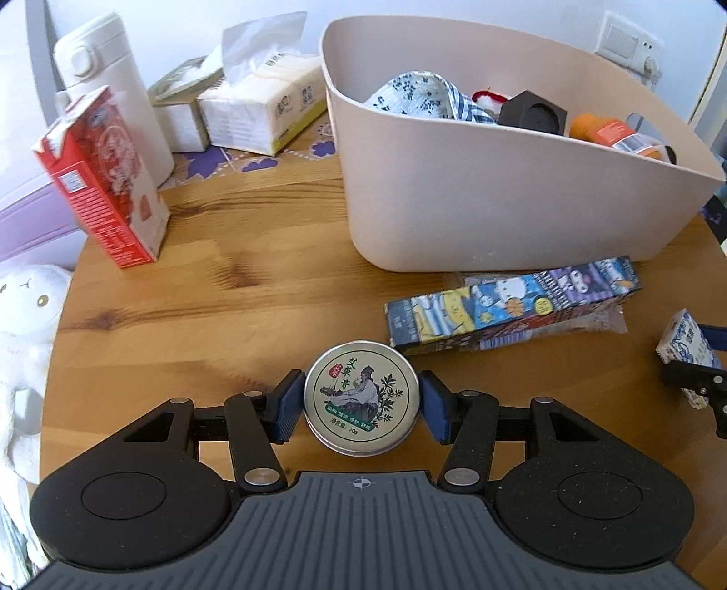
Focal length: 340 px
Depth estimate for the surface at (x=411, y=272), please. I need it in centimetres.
18.5 cm.

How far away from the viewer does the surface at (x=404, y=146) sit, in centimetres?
11.1 cm.

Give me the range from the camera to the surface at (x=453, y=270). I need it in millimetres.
183 mm.

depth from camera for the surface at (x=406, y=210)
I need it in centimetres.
14.0 cm.

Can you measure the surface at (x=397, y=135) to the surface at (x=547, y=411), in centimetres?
10.2 cm.

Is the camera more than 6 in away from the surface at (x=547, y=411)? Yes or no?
No.

